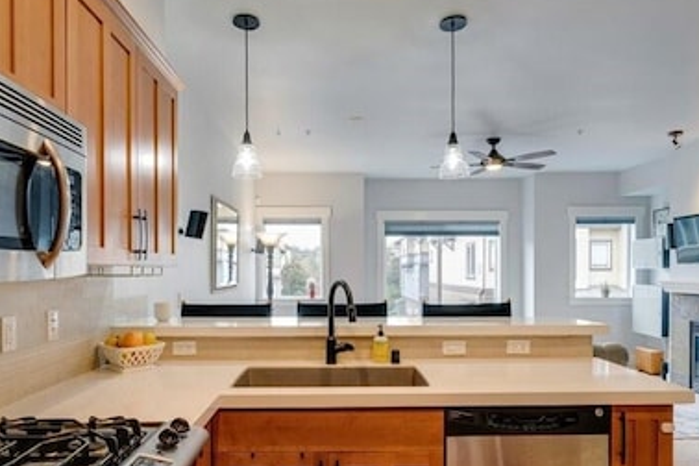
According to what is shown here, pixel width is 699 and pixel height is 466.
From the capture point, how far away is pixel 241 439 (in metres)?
1.79

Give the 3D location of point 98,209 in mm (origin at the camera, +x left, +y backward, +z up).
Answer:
(785, -1663, 67)

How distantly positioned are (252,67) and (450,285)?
17.1 feet

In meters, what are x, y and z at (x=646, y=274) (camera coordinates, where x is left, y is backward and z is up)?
(-3.98, -7.19, -0.58)

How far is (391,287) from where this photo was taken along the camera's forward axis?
7.88 m

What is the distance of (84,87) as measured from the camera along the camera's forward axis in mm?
1643

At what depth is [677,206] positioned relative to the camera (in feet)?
20.7

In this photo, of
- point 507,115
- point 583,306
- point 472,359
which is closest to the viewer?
point 472,359

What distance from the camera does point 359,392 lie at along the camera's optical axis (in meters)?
1.82

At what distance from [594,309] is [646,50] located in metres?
4.71

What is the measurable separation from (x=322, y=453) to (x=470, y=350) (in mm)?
992

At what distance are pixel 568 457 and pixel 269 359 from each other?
4.35ft

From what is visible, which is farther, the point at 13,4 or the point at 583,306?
the point at 583,306

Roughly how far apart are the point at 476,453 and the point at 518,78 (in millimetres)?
3052

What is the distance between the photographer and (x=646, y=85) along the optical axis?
4.25m

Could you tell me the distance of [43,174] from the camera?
1149 mm

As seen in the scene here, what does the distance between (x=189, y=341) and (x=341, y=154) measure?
4.22 m

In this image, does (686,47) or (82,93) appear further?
(686,47)

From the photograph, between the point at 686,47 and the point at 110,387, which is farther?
the point at 686,47

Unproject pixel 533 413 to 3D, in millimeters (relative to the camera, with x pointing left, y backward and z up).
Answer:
(-642, -1821, -635)

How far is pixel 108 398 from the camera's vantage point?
1.73 meters

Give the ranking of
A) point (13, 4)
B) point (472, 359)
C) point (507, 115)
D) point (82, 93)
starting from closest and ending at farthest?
point (13, 4) → point (82, 93) → point (472, 359) → point (507, 115)

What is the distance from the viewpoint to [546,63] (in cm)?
379
